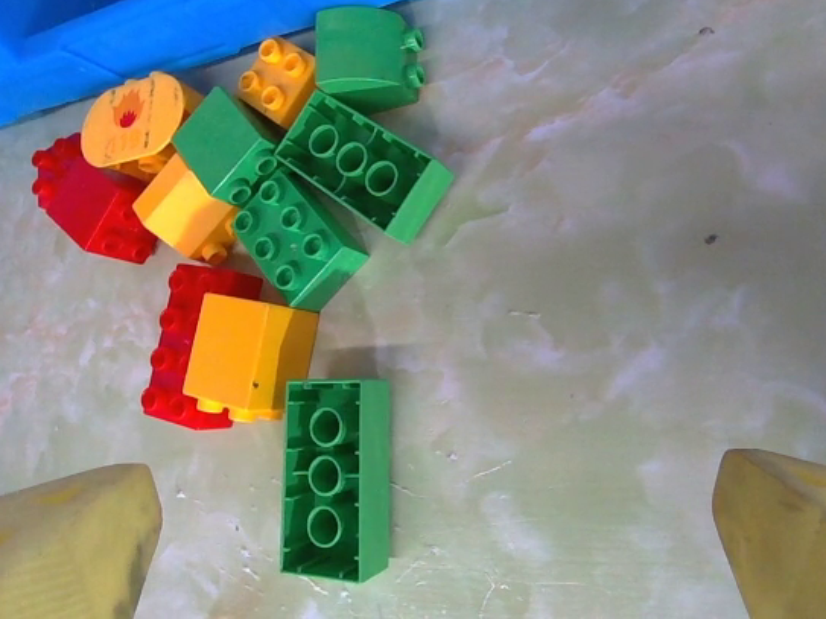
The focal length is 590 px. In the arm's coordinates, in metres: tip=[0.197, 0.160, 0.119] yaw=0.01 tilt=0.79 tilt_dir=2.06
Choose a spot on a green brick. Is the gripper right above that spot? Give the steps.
Green brick: pixel (335, 475)
Where the gripper would land: (581, 443)
Error right in the picture ≈ -0.082 m
Error up in the picture ≈ -0.010 m
Picture right, in the arm's axes = (cos(yaw), sin(yaw)) = (cos(0.01), sin(0.01)) = (1.000, 0.010)
Picture up, in the arm's axes = (-sin(yaw), cos(yaw)) = (-0.010, 1.000)
Move = error right × picture right + error up × picture up = -0.082 × (1.000, 0.010) + (-0.010) × (-0.010, 1.000) = (-0.082, -0.011) m
Goal = tip + move = (0.197, 0.160) + (-0.082, -0.011) = (0.115, 0.149) m
Length of the move = √((-0.082)² + (-0.011)²) = 0.083 m
Lined up (within 0.02 m)? 0.083 ≥ 0.02, so no
